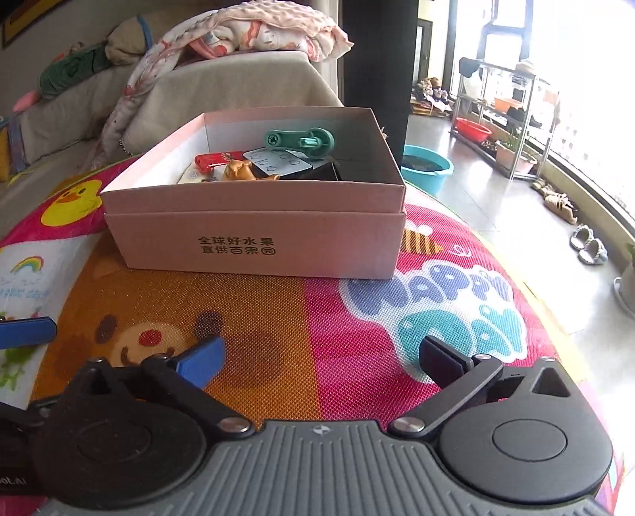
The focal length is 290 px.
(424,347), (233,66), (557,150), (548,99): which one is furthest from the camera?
(557,150)

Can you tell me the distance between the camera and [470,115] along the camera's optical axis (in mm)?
2258

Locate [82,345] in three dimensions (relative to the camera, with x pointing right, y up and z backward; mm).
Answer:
(-159, -53, -145)

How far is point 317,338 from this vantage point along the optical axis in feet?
0.526

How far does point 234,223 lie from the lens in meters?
0.166

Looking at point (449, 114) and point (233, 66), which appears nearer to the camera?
point (233, 66)

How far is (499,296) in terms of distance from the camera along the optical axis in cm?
19.3

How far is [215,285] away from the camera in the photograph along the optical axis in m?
0.189

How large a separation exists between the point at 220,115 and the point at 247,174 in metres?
0.153

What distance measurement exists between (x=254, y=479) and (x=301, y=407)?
95 mm

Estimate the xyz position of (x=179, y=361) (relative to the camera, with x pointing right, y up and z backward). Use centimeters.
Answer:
(-4.9, -3.3, -9.1)

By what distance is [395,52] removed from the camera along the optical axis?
75.8 cm

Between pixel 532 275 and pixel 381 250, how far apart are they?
1.187m

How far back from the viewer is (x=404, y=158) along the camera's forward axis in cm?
146.6

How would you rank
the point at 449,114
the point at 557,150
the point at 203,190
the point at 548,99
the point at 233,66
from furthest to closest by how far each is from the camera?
the point at 449,114 > the point at 557,150 > the point at 548,99 > the point at 233,66 > the point at 203,190

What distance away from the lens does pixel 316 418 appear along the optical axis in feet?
0.414

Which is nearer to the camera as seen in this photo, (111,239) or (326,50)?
(111,239)

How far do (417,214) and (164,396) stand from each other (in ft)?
0.806

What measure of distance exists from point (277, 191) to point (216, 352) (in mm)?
87

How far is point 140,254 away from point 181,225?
2.02 inches

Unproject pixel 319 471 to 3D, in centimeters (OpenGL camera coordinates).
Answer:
(0.0, -3.6, -4.4)

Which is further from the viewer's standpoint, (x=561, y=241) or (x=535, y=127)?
(x=535, y=127)

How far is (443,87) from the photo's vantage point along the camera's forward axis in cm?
292.0
